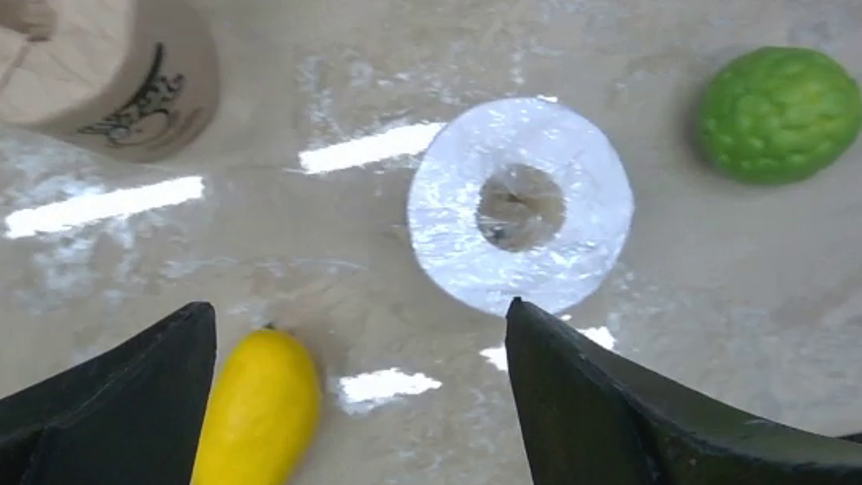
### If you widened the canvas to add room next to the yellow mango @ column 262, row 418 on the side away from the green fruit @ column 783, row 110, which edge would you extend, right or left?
left

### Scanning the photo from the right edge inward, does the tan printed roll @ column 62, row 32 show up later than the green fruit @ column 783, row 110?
yes

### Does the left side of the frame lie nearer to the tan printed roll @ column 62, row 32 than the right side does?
yes

